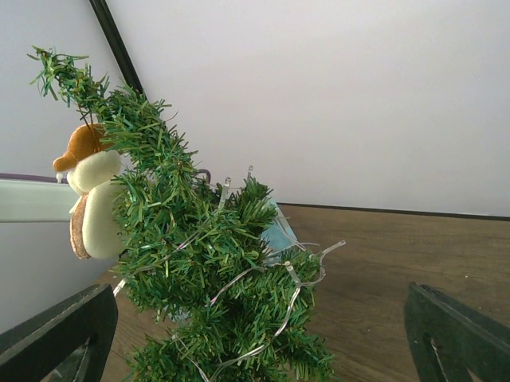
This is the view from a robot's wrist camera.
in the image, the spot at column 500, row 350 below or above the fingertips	Below
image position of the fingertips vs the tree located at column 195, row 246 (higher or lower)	Lower
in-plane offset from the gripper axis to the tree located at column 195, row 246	Left 4.5 centimetres; down 6.1 centimetres
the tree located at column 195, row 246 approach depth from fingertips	11.6 centimetres
